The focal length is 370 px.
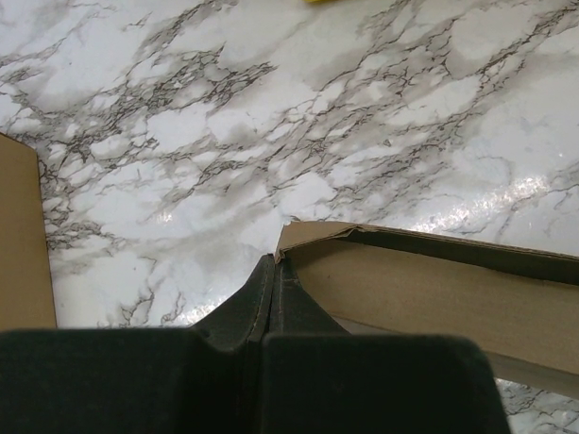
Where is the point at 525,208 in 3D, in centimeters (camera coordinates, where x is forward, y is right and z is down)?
(25.5, 16.5, -0.6)

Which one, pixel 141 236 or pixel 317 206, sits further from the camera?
pixel 141 236

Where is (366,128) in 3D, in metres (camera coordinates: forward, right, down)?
(0.291, 0.060, -0.069)

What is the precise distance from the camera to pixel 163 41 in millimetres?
350

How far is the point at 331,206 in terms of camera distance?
11.17 inches

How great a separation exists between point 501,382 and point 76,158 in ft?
1.27

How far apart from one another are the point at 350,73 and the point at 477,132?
0.360 ft

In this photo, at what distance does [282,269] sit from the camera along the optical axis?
129 mm

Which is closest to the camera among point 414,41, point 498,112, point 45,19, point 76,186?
point 498,112

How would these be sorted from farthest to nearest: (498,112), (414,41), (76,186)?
(76,186) > (414,41) > (498,112)

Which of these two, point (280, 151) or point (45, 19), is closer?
point (280, 151)

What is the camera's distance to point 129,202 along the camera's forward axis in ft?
1.05

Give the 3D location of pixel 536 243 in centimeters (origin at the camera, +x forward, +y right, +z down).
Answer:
(24.8, 16.8, 1.8)

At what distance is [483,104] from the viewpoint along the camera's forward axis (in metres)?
0.28

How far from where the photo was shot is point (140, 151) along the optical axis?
32.9 cm

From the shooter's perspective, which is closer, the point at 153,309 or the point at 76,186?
the point at 153,309

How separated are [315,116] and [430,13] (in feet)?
0.42

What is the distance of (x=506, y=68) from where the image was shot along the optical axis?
278 millimetres

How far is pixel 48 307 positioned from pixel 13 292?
3.3 cm

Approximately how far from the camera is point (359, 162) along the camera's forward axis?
0.939 feet

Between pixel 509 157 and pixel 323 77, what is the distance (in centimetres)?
15.6

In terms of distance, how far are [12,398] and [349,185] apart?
26.6cm

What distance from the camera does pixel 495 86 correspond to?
277 millimetres
